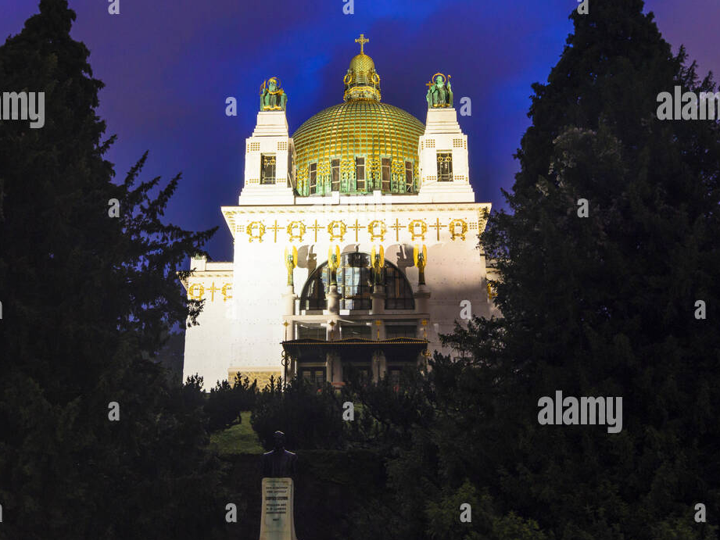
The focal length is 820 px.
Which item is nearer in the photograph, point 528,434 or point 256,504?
point 528,434

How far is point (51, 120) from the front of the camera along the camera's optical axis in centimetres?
1612

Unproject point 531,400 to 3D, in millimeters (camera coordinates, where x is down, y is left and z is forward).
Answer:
(2300, -3033, 14530)

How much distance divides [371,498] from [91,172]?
30.3 feet

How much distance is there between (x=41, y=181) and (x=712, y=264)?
1219cm

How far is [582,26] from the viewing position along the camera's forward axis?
1958 cm

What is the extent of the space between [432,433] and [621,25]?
34.6 feet

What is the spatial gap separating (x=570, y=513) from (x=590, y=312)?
3.77 m

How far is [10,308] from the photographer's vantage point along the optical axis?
45.8ft

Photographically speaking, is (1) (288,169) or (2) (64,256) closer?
(2) (64,256)

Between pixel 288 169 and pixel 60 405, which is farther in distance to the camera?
pixel 288 169

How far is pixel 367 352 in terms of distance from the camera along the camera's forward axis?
1495 inches

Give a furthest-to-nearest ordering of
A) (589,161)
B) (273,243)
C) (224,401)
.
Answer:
(273,243), (224,401), (589,161)

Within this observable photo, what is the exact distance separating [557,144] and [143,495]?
10.3 metres

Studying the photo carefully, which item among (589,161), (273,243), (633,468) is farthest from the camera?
(273,243)

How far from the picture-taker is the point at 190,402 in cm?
1777

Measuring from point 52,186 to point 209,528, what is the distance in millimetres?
7117

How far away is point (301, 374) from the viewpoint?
114ft

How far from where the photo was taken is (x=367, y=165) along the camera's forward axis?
46.7m

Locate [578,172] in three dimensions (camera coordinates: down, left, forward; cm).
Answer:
(-194, -433, 1621)

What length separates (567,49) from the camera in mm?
19838

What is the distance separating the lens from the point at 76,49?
59.4ft

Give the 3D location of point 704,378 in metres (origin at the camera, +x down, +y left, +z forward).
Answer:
(1.81, -5.74, 13.74)
